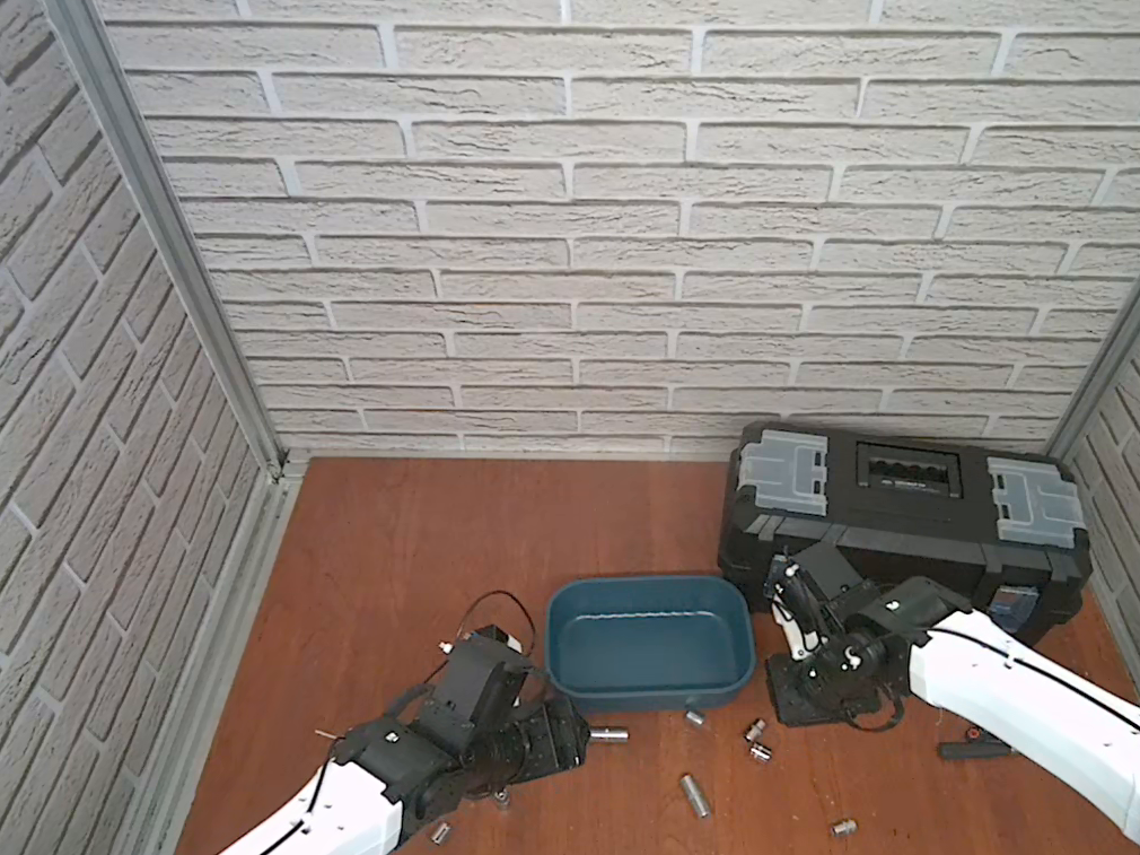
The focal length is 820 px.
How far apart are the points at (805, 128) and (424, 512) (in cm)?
69.1
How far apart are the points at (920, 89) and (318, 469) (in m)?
0.93
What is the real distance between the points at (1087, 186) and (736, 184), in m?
0.41
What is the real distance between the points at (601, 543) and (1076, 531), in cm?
57.9
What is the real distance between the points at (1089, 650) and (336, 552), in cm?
99.4
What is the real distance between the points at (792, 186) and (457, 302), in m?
0.44
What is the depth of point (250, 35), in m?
0.82
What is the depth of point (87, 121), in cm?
84.1
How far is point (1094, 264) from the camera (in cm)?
101.9
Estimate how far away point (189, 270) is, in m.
1.00
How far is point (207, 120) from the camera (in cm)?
88.9
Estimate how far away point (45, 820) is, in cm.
78.6
